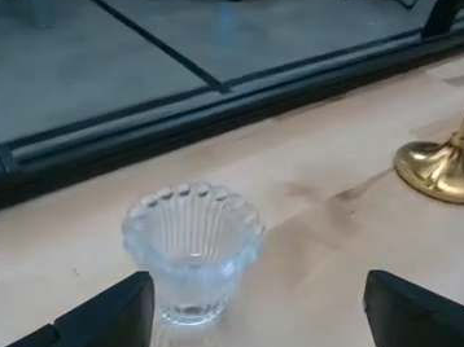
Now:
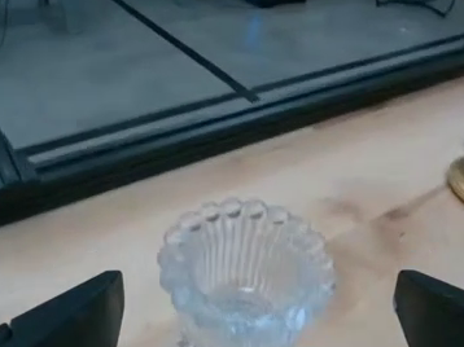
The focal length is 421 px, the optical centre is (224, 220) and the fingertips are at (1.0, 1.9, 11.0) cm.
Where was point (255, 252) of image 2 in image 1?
[203, 224]
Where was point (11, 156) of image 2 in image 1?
out of view
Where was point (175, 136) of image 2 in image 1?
[150, 128]
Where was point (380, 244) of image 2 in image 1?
[332, 221]
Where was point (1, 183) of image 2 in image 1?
out of view
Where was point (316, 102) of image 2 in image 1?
[279, 95]
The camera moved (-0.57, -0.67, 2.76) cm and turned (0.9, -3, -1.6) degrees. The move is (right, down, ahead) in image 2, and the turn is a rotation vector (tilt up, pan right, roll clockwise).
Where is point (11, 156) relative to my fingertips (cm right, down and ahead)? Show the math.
In image 1: out of view, so can't triangulate
Depth ~ 23.8 cm
Right of the camera ~ -12.2 cm
Down from the camera ~ -3.7 cm
Offset = (right, down, depth) - fingertips = (-12.2, -3.7, 23.8) - (1.0, 1.9, 11.0) = (-13.2, -5.6, 12.8) cm
Between the fingers? no
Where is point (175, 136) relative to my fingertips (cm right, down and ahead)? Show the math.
In image 1: (150, 128)
Lens distortion: small
With the camera's turn undone = (150, 128) rotated by (-0.9, 3, 1.6) degrees = (175, 134)
Disparity in y = 134 - 136 = -2 px, too small to triangulate
Depth ~ 27.5 cm
Right of the camera = (x - centre x) * depth / focal length = (175 - 224) * 27.5 / 421 = -3.2 cm
Down from the camera = (y - centre y) * depth / focal length = (136 - 220) * 27.5 / 421 = -5.5 cm
Offset = (right, down, depth) - fingertips = (-3.2, -5.5, 27.5) - (1.0, 1.9, 11.0) = (-4.2, -7.4, 16.5) cm
Between the fingers? no
